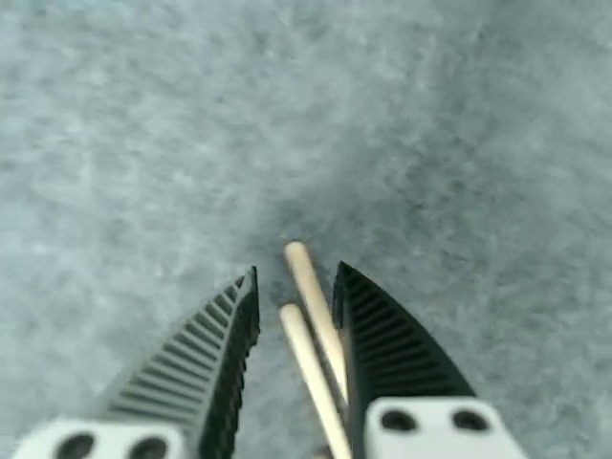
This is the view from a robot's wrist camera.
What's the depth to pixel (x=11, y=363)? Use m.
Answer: 0.131 m
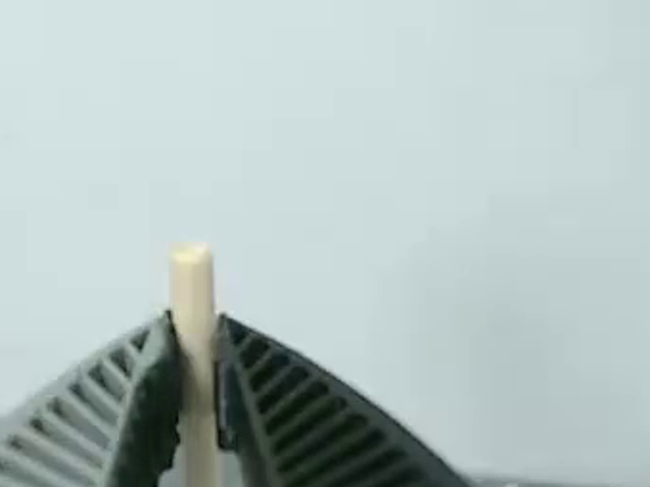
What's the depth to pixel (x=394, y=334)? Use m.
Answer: 0.589 m
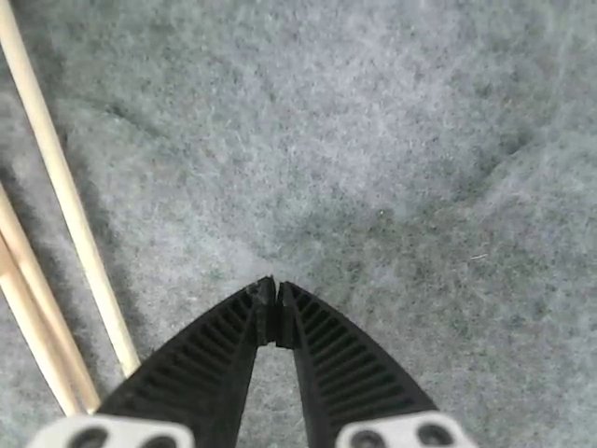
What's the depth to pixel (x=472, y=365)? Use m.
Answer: 0.151 m
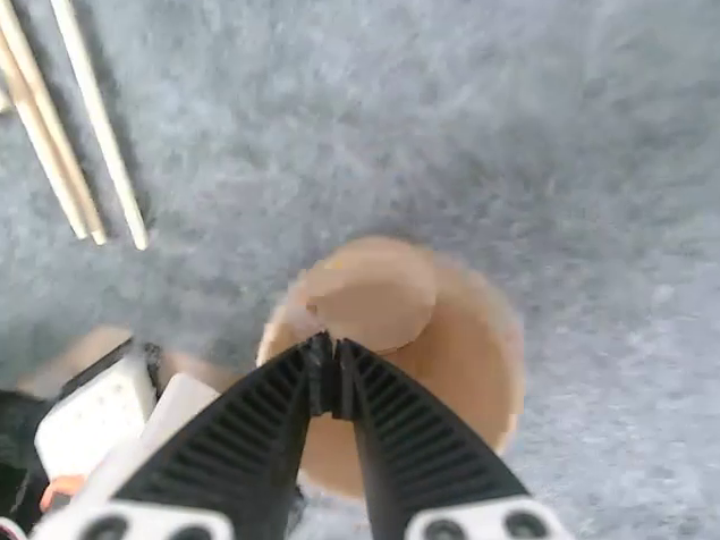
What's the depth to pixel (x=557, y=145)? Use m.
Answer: 0.200 m
